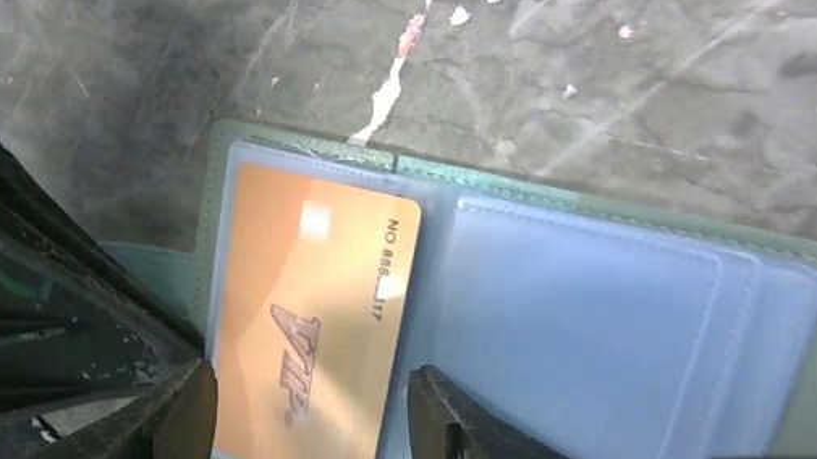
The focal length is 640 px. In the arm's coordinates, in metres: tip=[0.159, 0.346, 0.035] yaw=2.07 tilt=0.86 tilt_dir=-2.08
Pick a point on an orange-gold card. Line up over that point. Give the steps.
Orange-gold card: pixel (321, 251)
Where the gripper would land: (354, 356)
Offset right in the picture ≈ -0.010 m
Offset up in the picture ≈ 0.026 m
Picture right, in the arm's axes = (cos(yaw), sin(yaw)) = (cos(2.07), sin(2.07)) = (-0.479, 0.878)
Picture up, in the arm's axes = (-sin(yaw), cos(yaw)) = (-0.878, -0.479)
Move = offset right * picture right + offset up * picture up = -0.010 * (-0.479, 0.878) + 0.026 * (-0.878, -0.479) = (-0.018, -0.021) m
Target = tip + move = (0.159, 0.346) + (-0.018, -0.021) = (0.141, 0.325) m
Distance to move = sqrt((-0.018)^2 + (-0.021)^2) = 0.028 m
Lined up before the move (within 0.02 m)? 0.028 >= 0.02, so no
